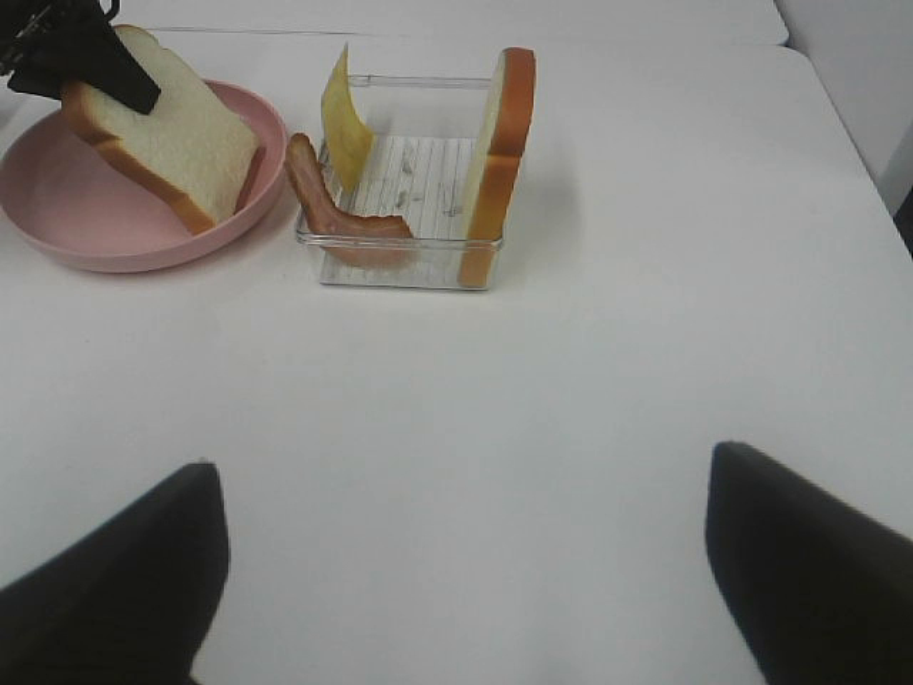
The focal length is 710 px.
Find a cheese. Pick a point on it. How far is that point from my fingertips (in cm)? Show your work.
Where the fingertips would meet: at (457, 502), depth ≈ 12.0 cm
Cheese: at (344, 116), depth ≈ 52.8 cm
Forward = object depth - fingertip depth = 52.8 - 12.0 = 40.8 cm
Right of the fingertips ≈ -8.3 cm
Down from the fingertips ≈ -17.9 cm
Total distance = √(forward² + right² + down²) = √(40.8² + (-8.3)² + (-17.9)²) = 45.3 cm
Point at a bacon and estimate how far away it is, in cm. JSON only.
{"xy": [325, 219], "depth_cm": 45.2}
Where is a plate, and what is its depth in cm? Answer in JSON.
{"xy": [86, 236], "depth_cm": 50.6}
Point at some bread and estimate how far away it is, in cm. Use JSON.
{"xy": [500, 143], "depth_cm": 38.9}
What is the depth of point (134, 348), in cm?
44.7
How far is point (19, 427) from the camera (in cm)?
41.0
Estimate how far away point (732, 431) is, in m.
0.40
